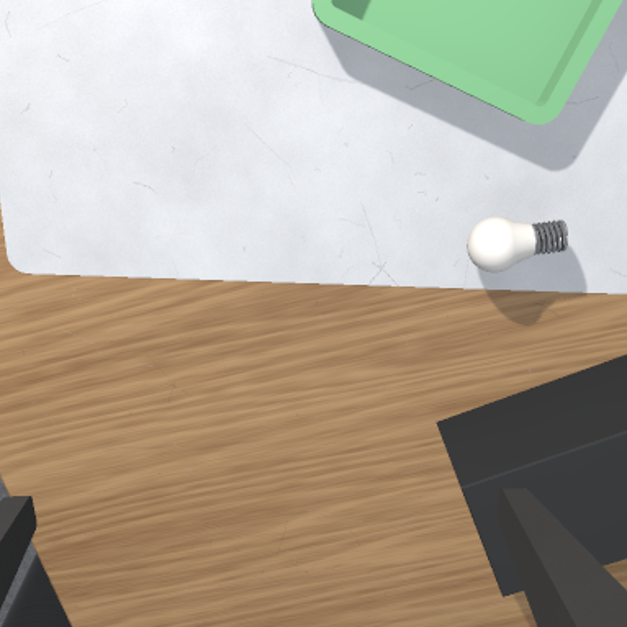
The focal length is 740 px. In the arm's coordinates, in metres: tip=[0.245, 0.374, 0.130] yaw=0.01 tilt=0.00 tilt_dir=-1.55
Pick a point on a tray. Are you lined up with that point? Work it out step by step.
Tray: at (482, 31)
Spot straight below the gripper: (279, 225)
Offset right in the image ≈ 0.082 m
Offset up in the image ≈ 0.077 m
Image right, in the arm's axes = (cos(yaw), sin(yaw)) = (cos(0.01), sin(0.01)) = (1.000, 0.010)
Image up, in the arm's axes = (-sin(yaw), cos(yaw)) = (-0.010, 1.000)
Move = offset right × image right + offset up × image up = 0.082 × (1.000, 0.010) + 0.077 × (-0.010, 1.000) = (0.081, 0.078) m
New position = tip + move = (0.245, 0.374) + (0.081, 0.078) = (0.326, 0.452) m
Length of the move = √(0.081² + 0.078²) = 0.112 m
Lined up (within 0.02 m)? 0.112 ≥ 0.02, so no
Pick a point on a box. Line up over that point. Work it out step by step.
Box: at (598, 459)
Spot straight below the gripper: (279, 225)
Offset right in the image ≈ 0.133 m
Offset up in the image ≈ -0.087 m
Image right, in the arm's axes = (cos(yaw), sin(yaw)) = (cos(0.01), sin(0.01)) = (1.000, 0.010)
Image up, in the arm's axes = (-sin(yaw), cos(yaw)) = (-0.010, 1.000)
Move = offset right × image right + offset up × image up = 0.133 × (1.000, 0.010) + (-0.087) × (-0.010, 1.000) = (0.134, -0.086) m
New position = tip + move = (0.245, 0.374) + (0.134, -0.086) = (0.379, 0.288) m
Length of the move = √(0.134² + (-0.086)²) = 0.159 m
Lined up to begin with (within 0.02 m)? 0.159 ≥ 0.02, so no
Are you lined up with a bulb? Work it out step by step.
Bulb: at (513, 241)
Spot straight below the gripper: (279, 225)
Offset right in the image ≈ 0.098 m
Offset up in the image ≈ -0.003 m
Image right, in the arm's axes = (cos(yaw), sin(yaw)) = (cos(0.01), sin(0.01)) = (1.000, 0.010)
Image up, in the arm's axes = (-sin(yaw), cos(yaw)) = (-0.010, 1.000)
Move = offset right × image right + offset up × image up = 0.098 × (1.000, 0.010) + (-0.003) × (-0.010, 1.000) = (0.098, -0.002) m
New position = tip + move = (0.245, 0.374) + (0.098, -0.002) = (0.343, 0.372) m
Length of the move = √(0.098² + (-0.002)²) = 0.098 m
Lined up (within 0.02 m)? 0.098 ≥ 0.02, so no
